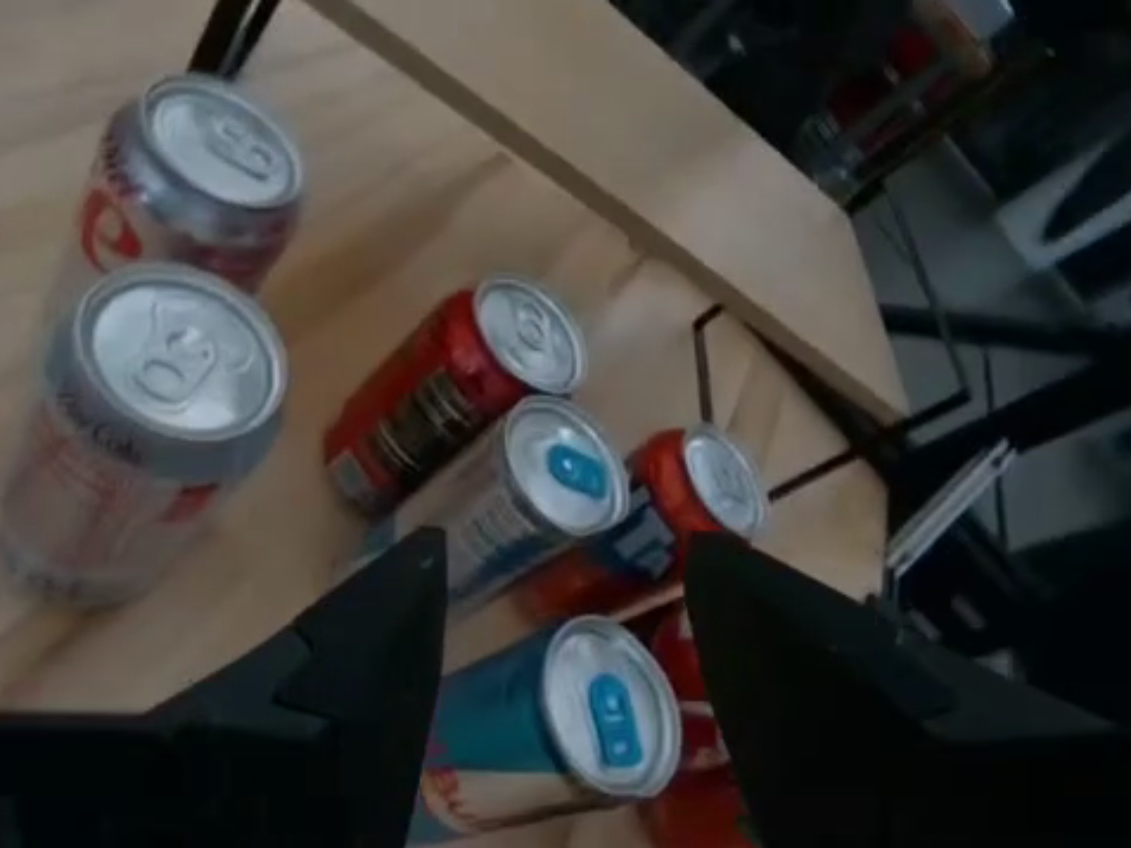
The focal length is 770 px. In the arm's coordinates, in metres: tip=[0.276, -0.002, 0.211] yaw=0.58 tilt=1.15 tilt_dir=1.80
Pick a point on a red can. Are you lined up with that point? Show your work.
Red can: pixel (491, 351)
Where the gripper would land if lowered straight down: (117, 831)
Gap right in the image ≈ 0.050 m
Gap up in the image ≈ 0.143 m
Image right, in the arm's axes = (cos(yaw), sin(yaw)) = (cos(0.58), sin(0.58)) = (0.836, 0.548)
Image up, in the arm's axes = (-sin(yaw), cos(yaw)) = (-0.548, 0.836)
Move = gap right × image right + gap up × image up = 0.050 × (0.836, 0.548) + 0.143 × (-0.548, 0.836) = (-0.037, 0.147) m
Target = tip + move = (0.276, -0.002) + (-0.037, 0.147) = (0.239, 0.145) m
Distance to move = √((-0.037)² + 0.147²) = 0.152 m
Lined up (within 0.02 m)? 0.152 ≥ 0.02, so no
